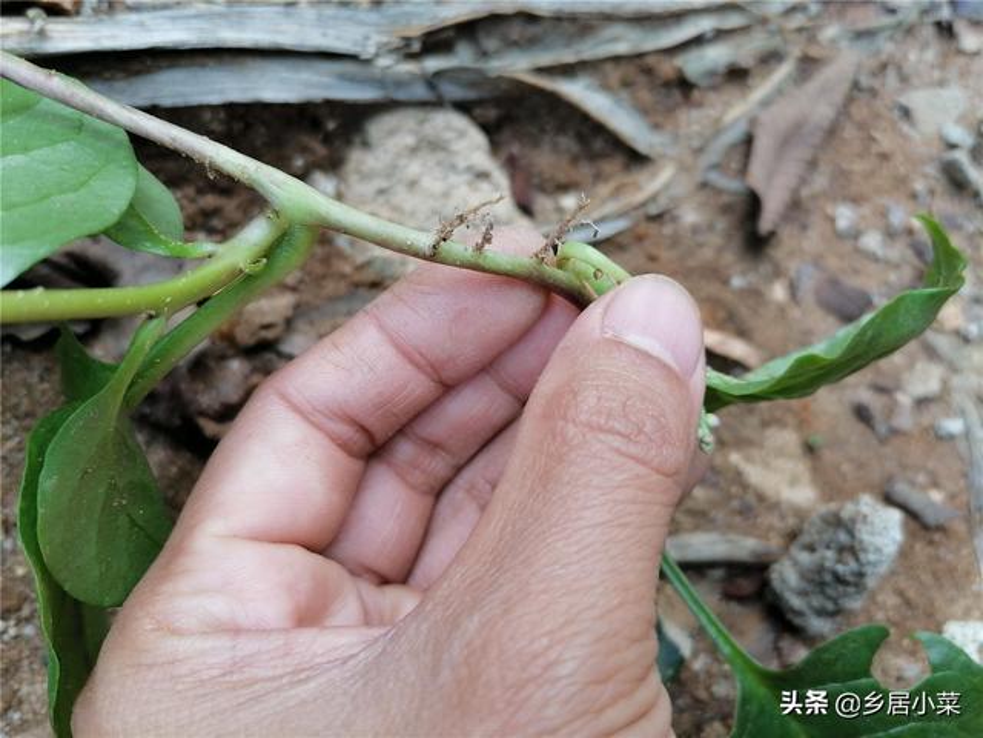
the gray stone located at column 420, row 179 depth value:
37 cm
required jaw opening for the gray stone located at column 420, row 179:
4 cm
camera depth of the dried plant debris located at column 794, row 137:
39 cm
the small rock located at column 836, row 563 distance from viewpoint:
34 cm
